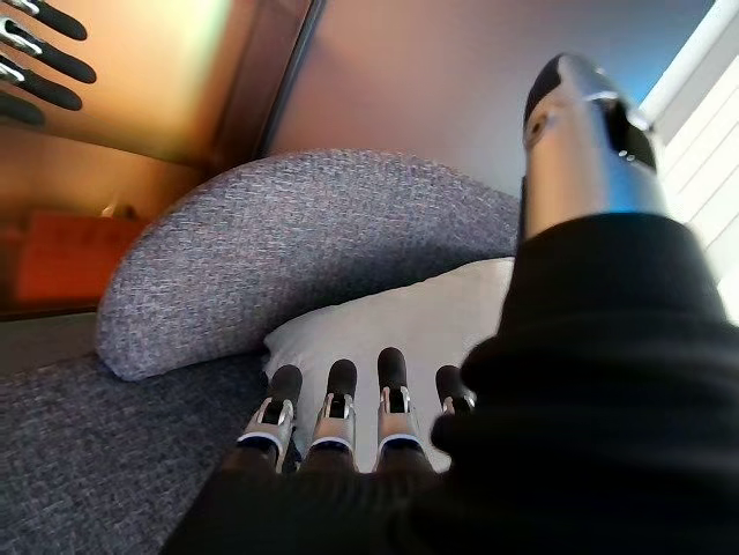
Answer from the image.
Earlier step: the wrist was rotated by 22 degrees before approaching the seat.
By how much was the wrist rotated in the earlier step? 22 degrees
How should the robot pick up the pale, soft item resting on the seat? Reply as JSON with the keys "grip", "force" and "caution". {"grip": "pinch a fold or edge of the fabric between the thumb and fingers", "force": "gentle but firm", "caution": "avoid snagging the fabric on the finger joints"}
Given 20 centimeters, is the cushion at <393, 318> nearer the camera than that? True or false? false
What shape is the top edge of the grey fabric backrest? Its top edge is a smooth, rounded curve.
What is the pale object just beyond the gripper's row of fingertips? A white pillow or cushion
